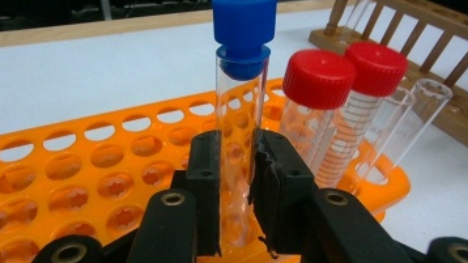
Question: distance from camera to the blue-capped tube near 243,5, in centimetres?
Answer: Maybe 5.6 cm.

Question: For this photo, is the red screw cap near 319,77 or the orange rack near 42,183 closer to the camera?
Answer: The red screw cap, I think.

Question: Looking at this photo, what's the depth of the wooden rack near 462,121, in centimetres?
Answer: Approximately 26.5 cm.

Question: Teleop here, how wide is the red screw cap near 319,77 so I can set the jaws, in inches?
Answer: I'd estimate 0.8 in.

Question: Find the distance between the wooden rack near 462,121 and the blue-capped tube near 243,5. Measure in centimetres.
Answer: Looks like 31.0 cm.

